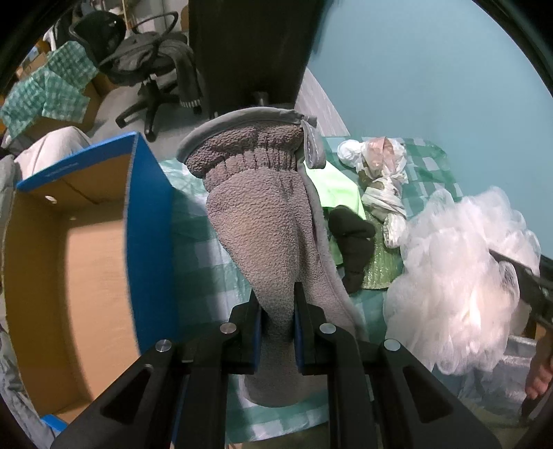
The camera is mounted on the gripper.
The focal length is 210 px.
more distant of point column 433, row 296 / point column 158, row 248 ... point column 158, row 248
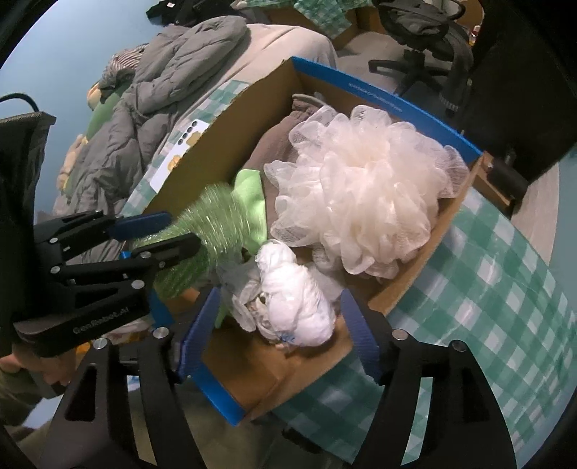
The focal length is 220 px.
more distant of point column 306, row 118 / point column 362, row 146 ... point column 306, row 118
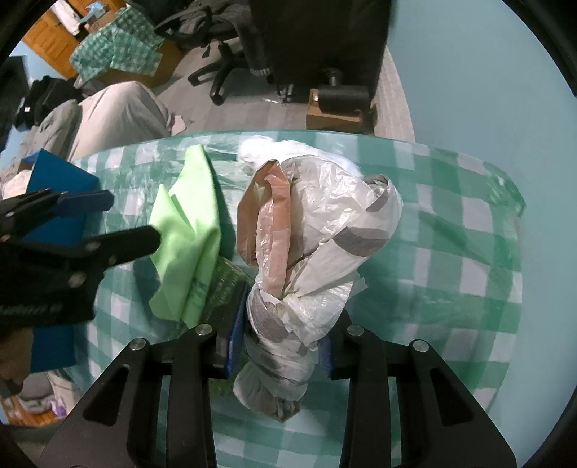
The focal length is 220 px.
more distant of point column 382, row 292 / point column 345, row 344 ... point column 382, row 292
